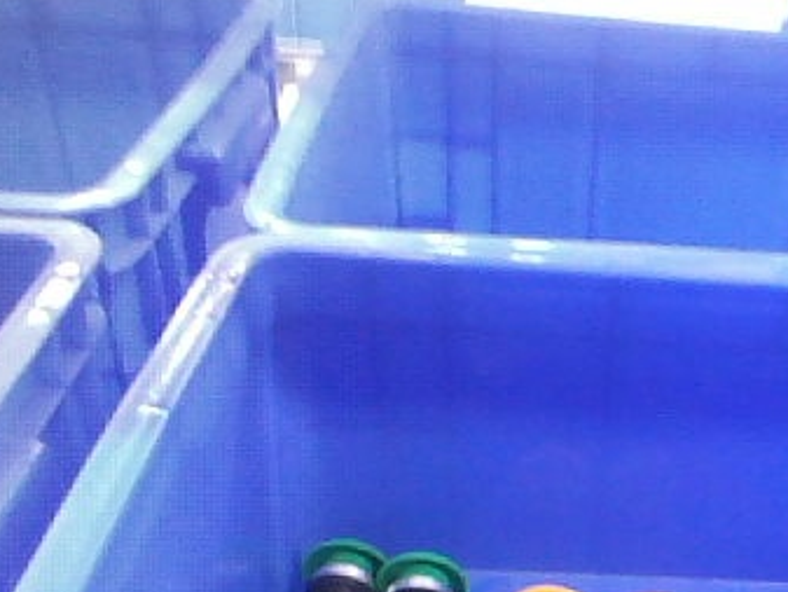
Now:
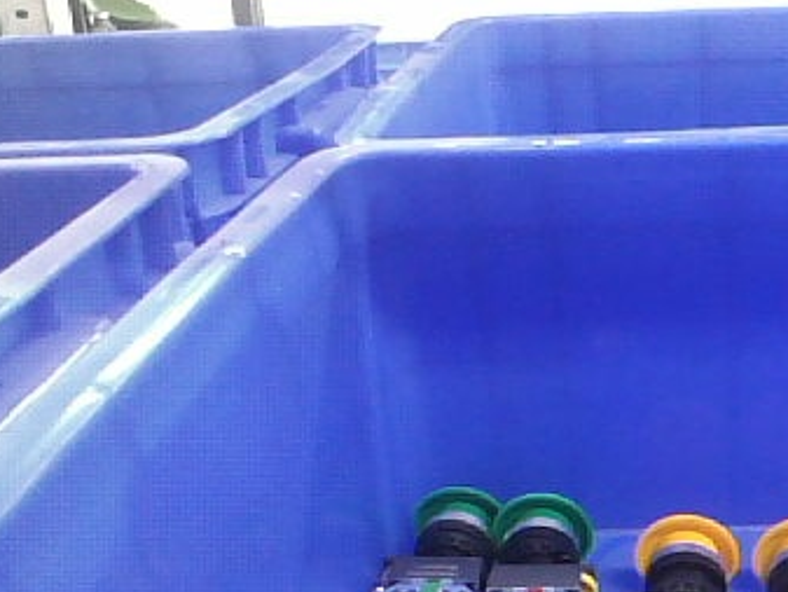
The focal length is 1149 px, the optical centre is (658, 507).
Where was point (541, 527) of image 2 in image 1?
[420, 589]
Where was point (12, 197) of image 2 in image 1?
out of view
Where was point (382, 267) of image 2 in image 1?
[284, 347]
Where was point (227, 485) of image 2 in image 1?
out of view
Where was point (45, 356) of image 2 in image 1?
out of view
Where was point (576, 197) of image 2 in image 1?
[470, 303]
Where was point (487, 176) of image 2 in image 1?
[389, 278]
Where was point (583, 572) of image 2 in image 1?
out of view
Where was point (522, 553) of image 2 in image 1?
out of view
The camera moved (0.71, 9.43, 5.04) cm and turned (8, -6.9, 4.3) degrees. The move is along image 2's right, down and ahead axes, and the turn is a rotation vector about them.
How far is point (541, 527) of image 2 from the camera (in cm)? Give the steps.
Same point in image 1: (420, 589)
Lens distortion: small
With the camera's turn undone = (420, 589) rotated by (-8, 6.9, -4.3) degrees = (571, 763)
Disparity in y = 763 − 527 = 236 px
Pixels from centre = 763 − 507 = 256 px
Depth = (focal length × move down − pixels from centre × move ahead) / disparity = (1149 × 9.43 − 256 × 5.04) / 236 = (10835.07 − 1290.24) / 236 = 9544.83 / 236 = 40.4 cm
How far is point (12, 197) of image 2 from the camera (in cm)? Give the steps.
Same point in image 1: out of view, so can't triangulate
Depth ≈ 39.7 cm
